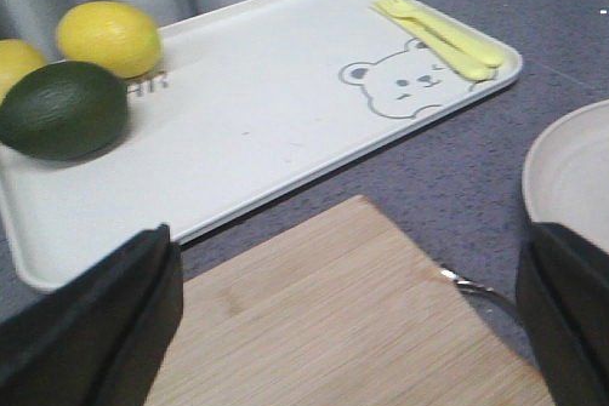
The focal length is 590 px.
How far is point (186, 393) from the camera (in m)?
0.261
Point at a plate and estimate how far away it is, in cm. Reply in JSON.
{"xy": [584, 166], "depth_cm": 37.0}
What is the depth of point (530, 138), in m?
0.407
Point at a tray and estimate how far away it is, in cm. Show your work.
Location: (277, 87)
Edge pixels: (2, 219), (395, 26)
Span in the image = sqrt((395 - 2)^2 + (219 - 26)^2) = 438 px
Physical span ≈ 34.4 cm
Distance = focal length * physical span / span in the image = 590 * 34.4 / 438 = 46.3 cm
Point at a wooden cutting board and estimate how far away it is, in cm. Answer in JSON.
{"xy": [330, 333], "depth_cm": 27.8}
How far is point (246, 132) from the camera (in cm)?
43.4
